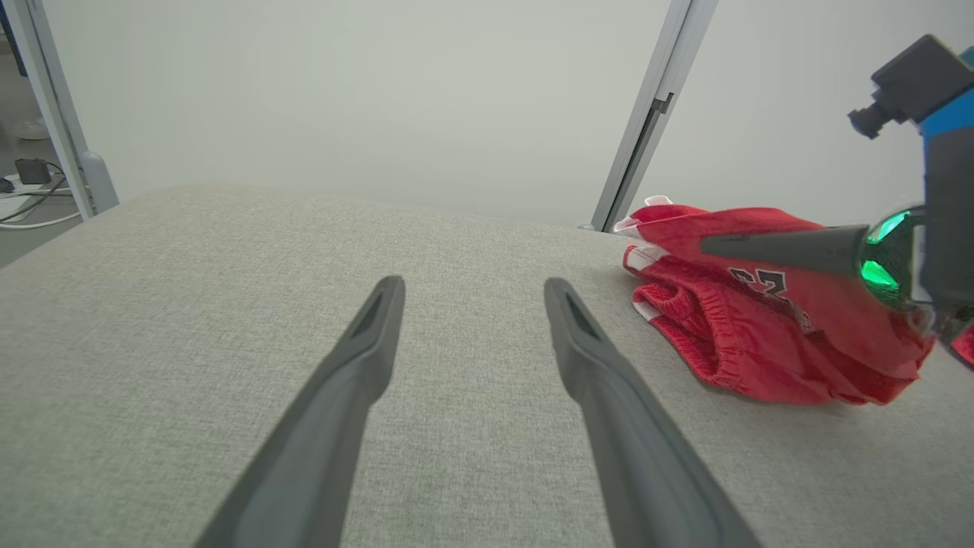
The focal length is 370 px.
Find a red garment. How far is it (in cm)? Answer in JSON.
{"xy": [782, 333], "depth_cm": 23.4}
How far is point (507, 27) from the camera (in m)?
0.57
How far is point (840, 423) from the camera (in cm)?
23.6
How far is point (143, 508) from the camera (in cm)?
14.6
